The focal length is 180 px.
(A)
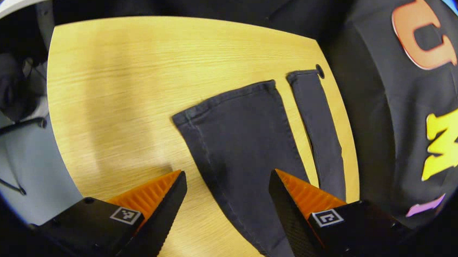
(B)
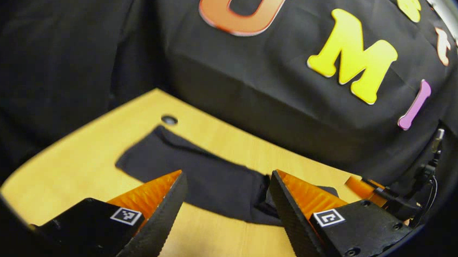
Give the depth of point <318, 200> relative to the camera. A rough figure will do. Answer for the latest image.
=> It's about 9 centimeters away.
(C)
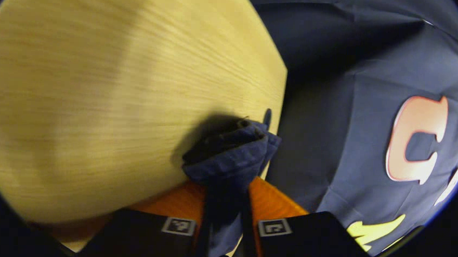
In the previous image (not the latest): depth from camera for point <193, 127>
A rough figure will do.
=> It's roughly 54 centimeters from the lens.
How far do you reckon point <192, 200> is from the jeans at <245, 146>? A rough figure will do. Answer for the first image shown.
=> It comes to 10 centimeters.
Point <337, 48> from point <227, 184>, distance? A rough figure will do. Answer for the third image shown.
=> About 47 centimeters, straight-line.
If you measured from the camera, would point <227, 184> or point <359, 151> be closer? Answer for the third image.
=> Point <227, 184>, by the look of it.
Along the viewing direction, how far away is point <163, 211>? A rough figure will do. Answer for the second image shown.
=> The depth is 9 centimeters.
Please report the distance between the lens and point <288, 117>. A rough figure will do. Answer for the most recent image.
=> The camera is 42 centimeters from point <288, 117>.
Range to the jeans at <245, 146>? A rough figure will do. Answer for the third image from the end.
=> Roughly 23 centimeters.
